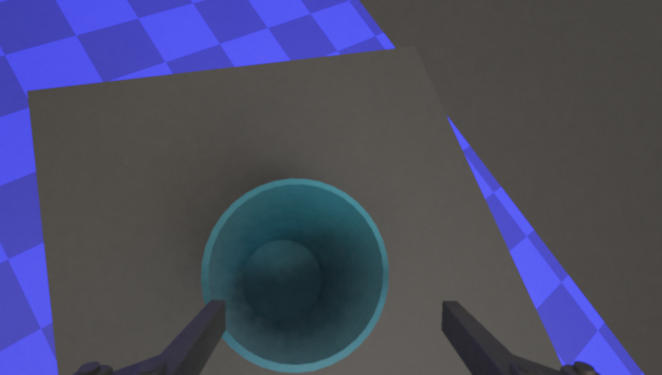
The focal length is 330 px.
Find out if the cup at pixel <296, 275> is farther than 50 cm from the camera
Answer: No
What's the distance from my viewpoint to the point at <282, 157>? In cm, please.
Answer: 26.8 cm
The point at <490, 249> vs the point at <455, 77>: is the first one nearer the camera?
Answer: Yes
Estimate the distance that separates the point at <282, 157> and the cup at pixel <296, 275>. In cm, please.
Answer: 9.4 cm
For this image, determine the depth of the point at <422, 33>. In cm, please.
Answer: 169.3 cm
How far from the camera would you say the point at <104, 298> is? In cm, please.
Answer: 20.8 cm
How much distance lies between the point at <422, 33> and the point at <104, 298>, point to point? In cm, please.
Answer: 182.0 cm
